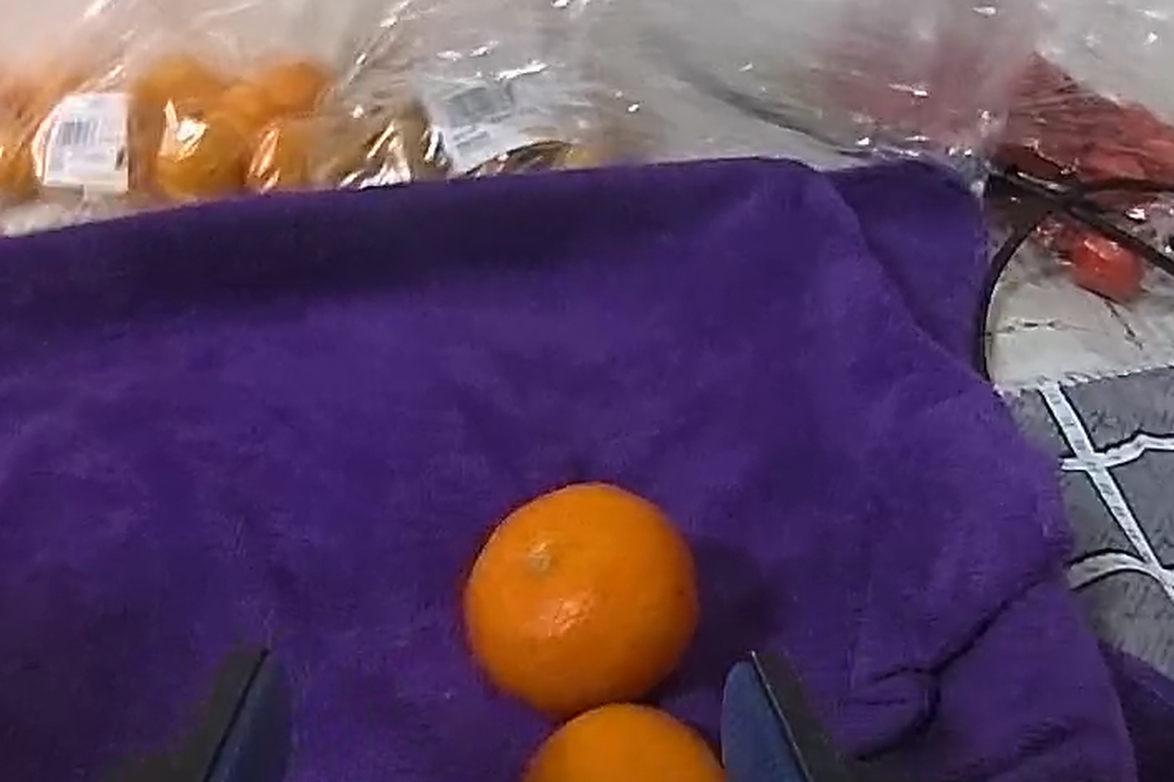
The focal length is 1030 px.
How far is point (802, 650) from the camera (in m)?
0.185
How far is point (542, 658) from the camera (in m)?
0.165
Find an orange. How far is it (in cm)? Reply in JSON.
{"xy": [583, 596], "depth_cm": 16.4}
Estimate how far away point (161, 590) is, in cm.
21.0
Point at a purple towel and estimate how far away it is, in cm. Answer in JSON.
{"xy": [85, 460], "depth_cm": 24.6}
